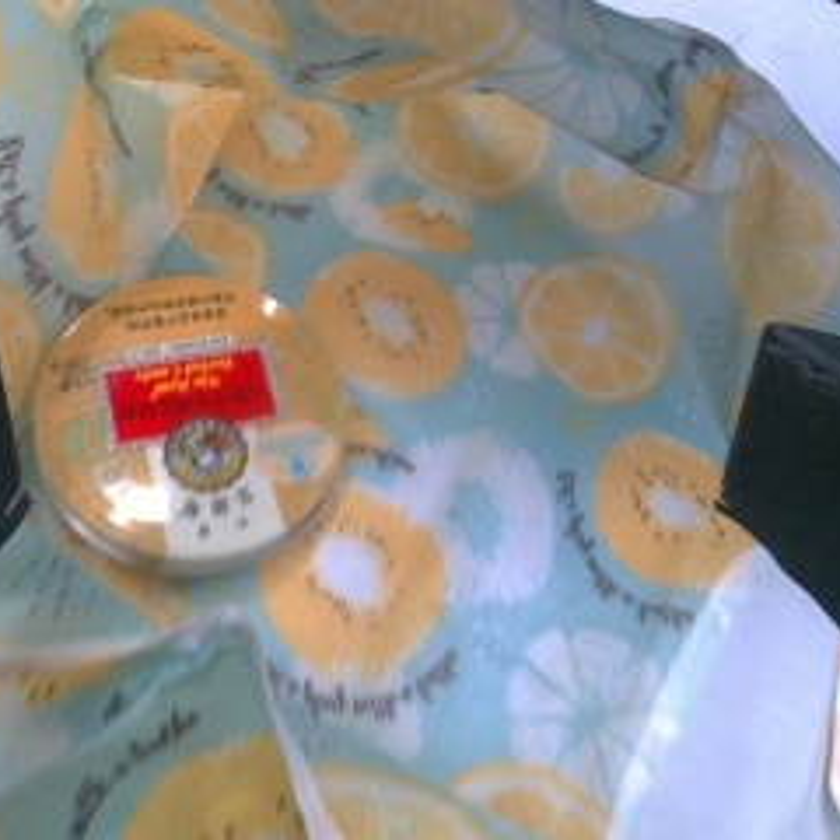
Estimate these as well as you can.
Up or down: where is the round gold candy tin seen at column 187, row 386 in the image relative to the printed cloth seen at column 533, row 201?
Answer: down
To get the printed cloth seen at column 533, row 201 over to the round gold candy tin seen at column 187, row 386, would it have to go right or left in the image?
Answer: left
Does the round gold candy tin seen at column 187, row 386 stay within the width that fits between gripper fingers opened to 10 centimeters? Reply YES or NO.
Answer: YES
